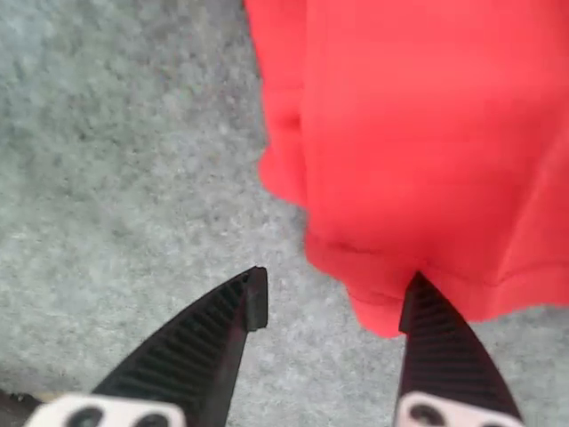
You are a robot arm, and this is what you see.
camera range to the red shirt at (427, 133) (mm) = 108
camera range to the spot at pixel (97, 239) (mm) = 142
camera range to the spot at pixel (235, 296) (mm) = 116
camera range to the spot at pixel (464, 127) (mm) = 107
